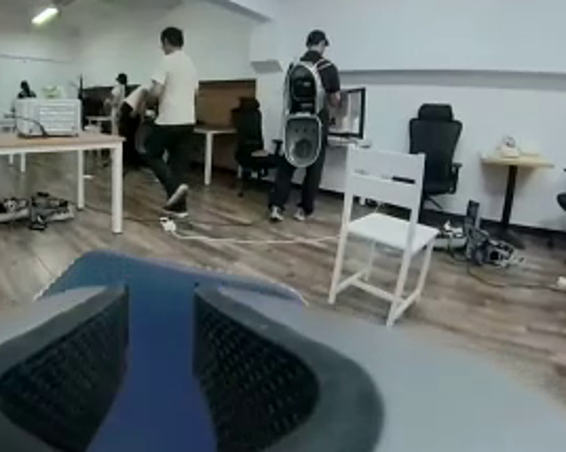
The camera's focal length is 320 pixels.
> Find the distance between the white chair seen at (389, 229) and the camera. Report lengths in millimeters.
1708
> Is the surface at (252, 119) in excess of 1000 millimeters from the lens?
yes
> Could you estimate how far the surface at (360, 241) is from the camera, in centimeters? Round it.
260
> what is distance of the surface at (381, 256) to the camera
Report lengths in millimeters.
2383
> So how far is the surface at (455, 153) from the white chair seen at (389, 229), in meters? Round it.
1.87
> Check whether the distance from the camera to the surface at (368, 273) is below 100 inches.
yes
